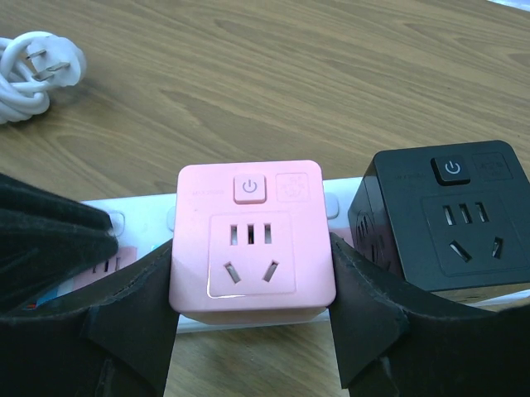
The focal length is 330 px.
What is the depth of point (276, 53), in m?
0.254
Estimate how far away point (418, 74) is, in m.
0.241
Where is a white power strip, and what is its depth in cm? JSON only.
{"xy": [144, 218], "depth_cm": 18.9}
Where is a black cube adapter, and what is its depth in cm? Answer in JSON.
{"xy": [439, 215], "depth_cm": 12.3}
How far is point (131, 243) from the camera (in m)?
0.182
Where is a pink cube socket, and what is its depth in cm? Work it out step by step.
Pixel: (252, 262)
Edge pixels: (173, 246), (329, 240)
Span in pixels = sqrt((329 - 173)**2 + (246 - 240)**2) = 156 px
True span ~ 5.5 cm
Distance = focal length * true span / span in pixels = 330 * 5.5 / 156 = 11.6 cm
